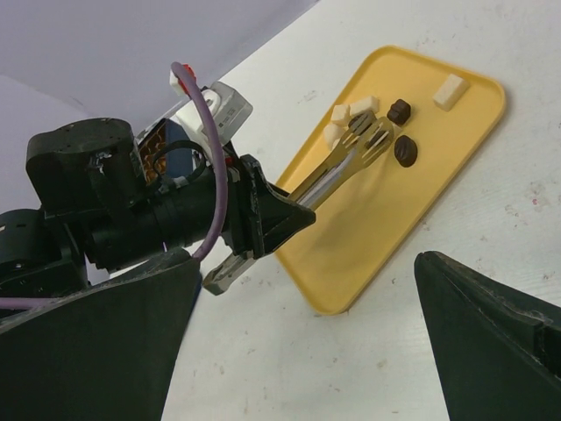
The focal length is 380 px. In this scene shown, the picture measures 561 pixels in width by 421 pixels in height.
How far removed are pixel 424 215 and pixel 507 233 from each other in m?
0.08

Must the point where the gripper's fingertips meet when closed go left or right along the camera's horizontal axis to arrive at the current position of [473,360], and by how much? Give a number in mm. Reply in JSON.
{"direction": "right", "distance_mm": 41}

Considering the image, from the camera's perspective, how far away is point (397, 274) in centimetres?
37.8

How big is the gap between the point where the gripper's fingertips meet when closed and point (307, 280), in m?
0.32

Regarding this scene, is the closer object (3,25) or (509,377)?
(509,377)

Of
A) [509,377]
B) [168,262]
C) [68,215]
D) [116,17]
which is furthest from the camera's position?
[116,17]

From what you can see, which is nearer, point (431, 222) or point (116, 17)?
point (431, 222)

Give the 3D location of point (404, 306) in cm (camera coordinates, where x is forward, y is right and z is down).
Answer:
(36.2, 12.1, 9.4)

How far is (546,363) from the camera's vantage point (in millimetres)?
65

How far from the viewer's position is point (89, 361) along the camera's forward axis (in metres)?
0.08

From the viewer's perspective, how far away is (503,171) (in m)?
0.34

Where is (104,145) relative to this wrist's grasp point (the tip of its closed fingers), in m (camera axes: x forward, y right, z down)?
(0.119, -0.128, -0.062)

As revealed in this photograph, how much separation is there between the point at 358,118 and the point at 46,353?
44.7 cm

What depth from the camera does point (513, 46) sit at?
0.37 m

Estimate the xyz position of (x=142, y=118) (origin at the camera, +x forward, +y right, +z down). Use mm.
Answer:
(1030, -361, -241)

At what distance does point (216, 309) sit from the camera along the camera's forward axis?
571mm

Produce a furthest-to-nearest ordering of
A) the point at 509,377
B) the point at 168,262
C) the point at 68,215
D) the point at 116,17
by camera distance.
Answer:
the point at 116,17 → the point at 68,215 → the point at 168,262 → the point at 509,377

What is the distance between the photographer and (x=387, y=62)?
1.599 feet

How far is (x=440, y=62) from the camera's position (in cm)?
41.2

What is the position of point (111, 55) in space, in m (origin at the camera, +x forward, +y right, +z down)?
(0.849, -0.363, -0.335)

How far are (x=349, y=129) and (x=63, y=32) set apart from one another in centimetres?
66.7

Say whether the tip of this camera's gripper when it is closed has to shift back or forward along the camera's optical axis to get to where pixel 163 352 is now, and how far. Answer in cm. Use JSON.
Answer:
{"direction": "back", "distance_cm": 2.7}

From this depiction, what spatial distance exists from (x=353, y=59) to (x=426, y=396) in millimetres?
443

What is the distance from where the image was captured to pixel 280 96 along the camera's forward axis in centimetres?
64.5

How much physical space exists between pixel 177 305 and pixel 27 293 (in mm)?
213

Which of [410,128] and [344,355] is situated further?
[410,128]

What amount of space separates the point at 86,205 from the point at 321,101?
14.86 inches
